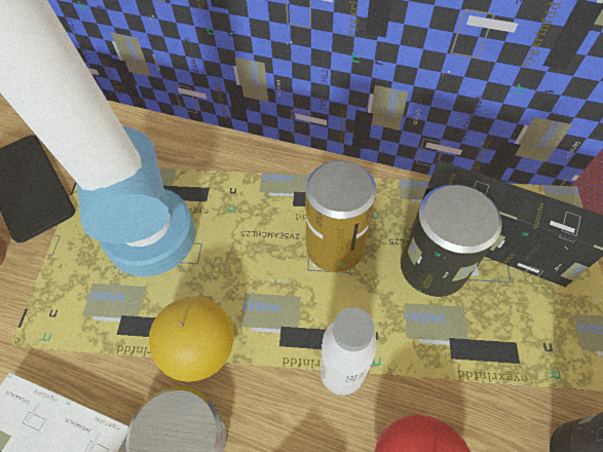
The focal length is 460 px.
The z-distance from the camera to the can at (176, 440) is 15 inches.
The z-distance from the camera to the phone at (27, 188) is 22 inches.
The z-distance from the camera to pixel (121, 153) is 15 inches.
The z-distance from the camera to the box at (535, 227) is 18 inches.
The z-distance from the camera to the bottle at (347, 350) is 13 inches.
The z-distance from the camera to pixel (443, 364) is 18 inches.
The distance between the lens and pixel (161, 335) is 16 inches.
